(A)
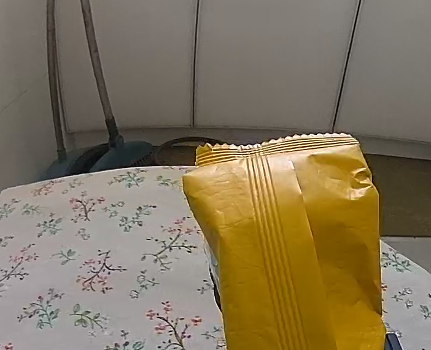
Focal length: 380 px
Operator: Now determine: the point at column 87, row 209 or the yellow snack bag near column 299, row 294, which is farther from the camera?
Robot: point at column 87, row 209
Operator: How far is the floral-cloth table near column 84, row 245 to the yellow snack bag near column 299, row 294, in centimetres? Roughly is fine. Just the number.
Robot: 38
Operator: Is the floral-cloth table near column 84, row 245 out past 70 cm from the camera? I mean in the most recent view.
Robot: no
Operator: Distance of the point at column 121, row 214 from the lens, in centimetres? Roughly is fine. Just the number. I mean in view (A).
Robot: 46
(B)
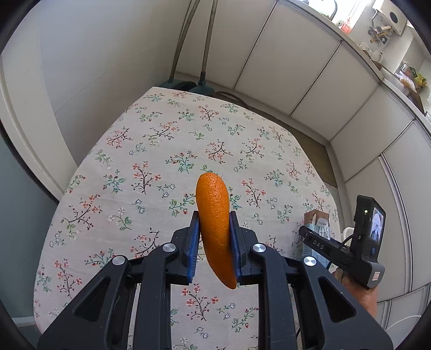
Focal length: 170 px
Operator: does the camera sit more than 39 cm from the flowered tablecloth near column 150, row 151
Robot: no
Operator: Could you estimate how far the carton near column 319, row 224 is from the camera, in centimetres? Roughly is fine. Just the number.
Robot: 27
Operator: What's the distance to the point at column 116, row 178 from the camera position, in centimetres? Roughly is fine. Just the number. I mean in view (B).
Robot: 24
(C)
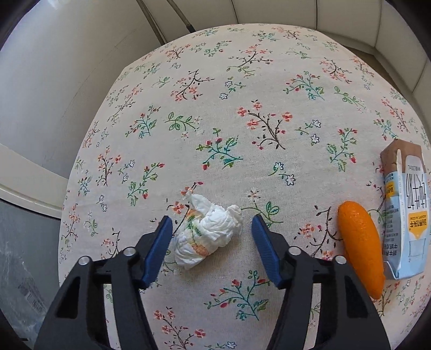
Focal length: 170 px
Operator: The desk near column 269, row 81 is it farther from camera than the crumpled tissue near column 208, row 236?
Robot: yes
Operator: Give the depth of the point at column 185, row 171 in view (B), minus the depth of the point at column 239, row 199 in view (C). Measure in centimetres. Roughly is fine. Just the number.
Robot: 16
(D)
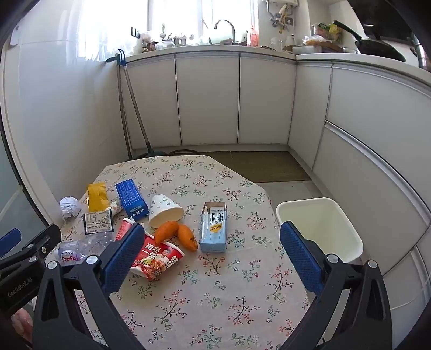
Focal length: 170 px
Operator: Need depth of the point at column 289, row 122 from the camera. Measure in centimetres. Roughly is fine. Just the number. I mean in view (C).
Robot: 14
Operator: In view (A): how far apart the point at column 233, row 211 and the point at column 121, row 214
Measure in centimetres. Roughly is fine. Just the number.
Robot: 38
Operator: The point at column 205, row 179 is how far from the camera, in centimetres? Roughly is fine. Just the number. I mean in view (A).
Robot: 11
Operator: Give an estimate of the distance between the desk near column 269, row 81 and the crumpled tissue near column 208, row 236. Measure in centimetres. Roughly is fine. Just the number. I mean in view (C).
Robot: 17
